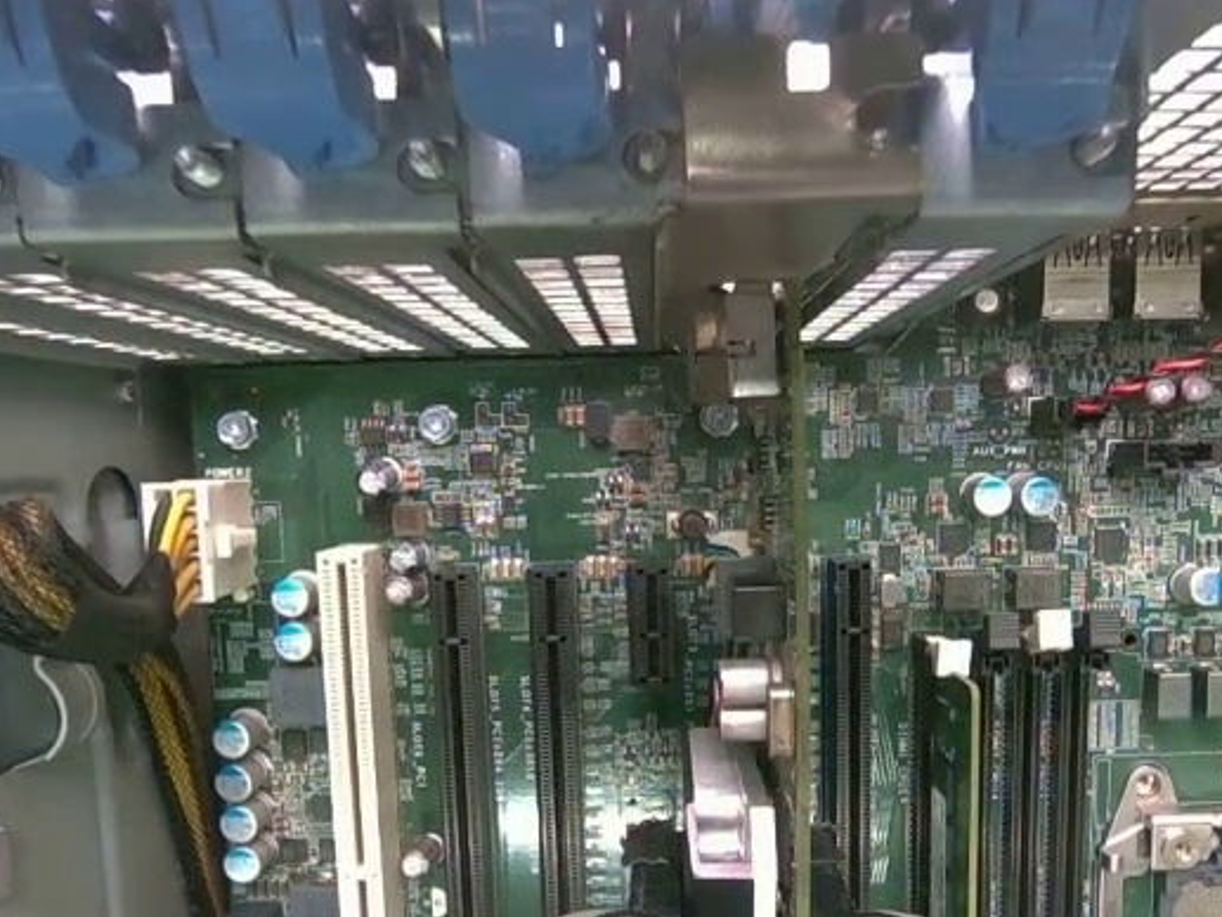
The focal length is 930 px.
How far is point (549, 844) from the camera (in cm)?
20.2
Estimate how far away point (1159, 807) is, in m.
0.20
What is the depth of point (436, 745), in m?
0.20
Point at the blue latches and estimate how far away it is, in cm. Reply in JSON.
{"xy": [282, 69], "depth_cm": 7.1}
